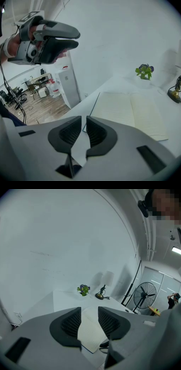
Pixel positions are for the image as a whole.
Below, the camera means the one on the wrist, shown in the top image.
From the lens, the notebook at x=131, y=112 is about 17.6 centimetres away.
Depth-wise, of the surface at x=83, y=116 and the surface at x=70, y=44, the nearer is the surface at x=70, y=44.
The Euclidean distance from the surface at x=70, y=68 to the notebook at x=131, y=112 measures 104.3 centimetres.
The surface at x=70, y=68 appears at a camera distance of 91.2 centimetres.
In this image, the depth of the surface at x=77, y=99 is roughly 122.6 centimetres.
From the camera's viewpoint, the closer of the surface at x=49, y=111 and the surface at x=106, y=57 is the surface at x=106, y=57.
